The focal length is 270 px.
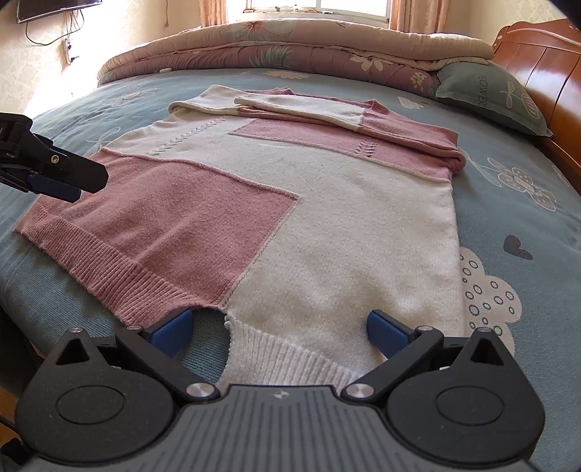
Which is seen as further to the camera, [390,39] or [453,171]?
[390,39]

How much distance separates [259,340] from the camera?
13.8 centimetres

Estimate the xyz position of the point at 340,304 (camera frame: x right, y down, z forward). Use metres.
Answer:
(0.034, 0.032, 0.152)

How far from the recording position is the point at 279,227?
19.9 cm

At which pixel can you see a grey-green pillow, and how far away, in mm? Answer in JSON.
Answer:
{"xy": [487, 94], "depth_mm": 536}

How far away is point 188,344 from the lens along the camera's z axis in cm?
13.7

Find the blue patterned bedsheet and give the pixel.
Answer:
(516, 225)

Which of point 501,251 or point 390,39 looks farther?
point 390,39

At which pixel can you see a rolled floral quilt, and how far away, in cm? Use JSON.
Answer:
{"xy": [291, 40], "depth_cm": 76.8}

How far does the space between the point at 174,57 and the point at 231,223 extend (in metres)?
1.161

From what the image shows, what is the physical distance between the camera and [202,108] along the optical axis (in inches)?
15.61

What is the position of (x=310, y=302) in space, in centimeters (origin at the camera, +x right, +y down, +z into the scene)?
(1.7, 3.1, 15.4)

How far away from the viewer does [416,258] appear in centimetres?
18.1

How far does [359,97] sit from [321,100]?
180 millimetres

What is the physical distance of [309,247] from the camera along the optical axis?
18.6 centimetres

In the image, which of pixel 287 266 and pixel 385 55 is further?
pixel 385 55

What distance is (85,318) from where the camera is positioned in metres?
0.144

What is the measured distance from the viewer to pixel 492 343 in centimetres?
6.6

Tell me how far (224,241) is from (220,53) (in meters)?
1.039

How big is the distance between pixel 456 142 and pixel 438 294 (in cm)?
35.8
